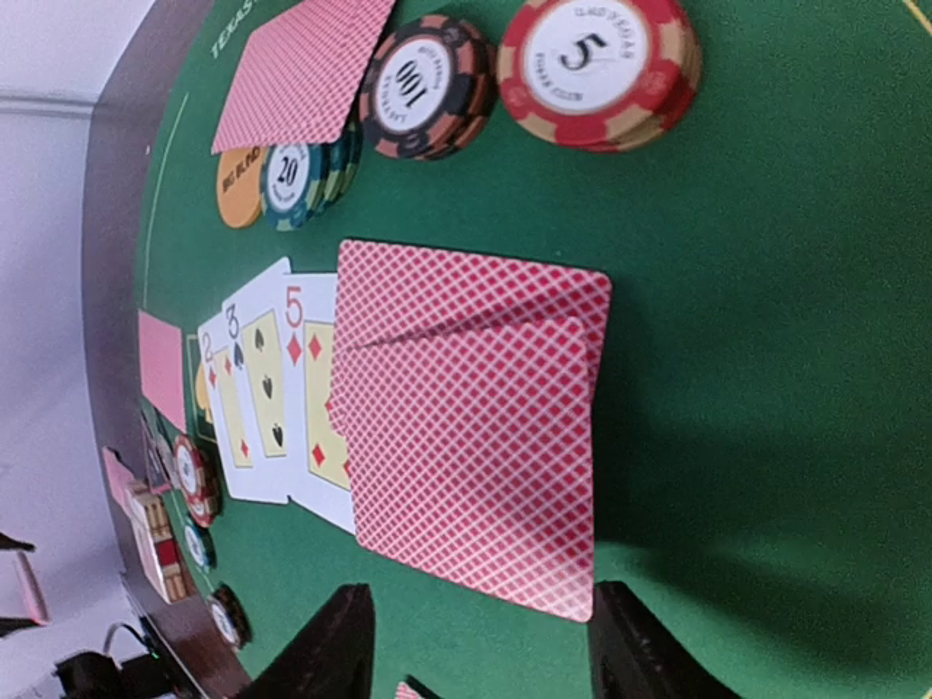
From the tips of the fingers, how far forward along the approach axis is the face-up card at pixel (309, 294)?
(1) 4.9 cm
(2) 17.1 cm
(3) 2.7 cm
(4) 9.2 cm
(4)

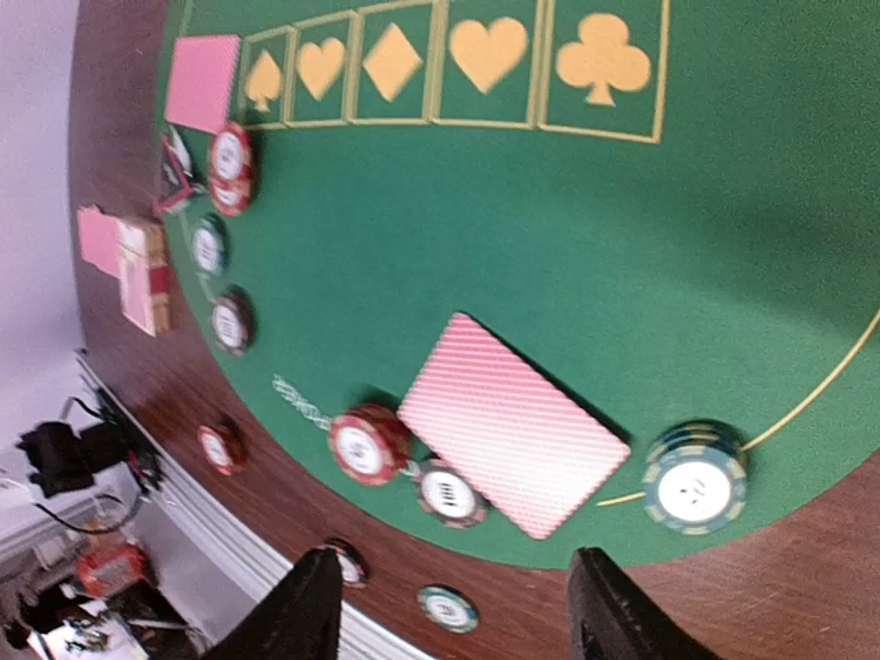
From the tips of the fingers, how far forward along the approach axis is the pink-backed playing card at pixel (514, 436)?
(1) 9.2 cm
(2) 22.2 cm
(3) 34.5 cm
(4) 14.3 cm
(1)

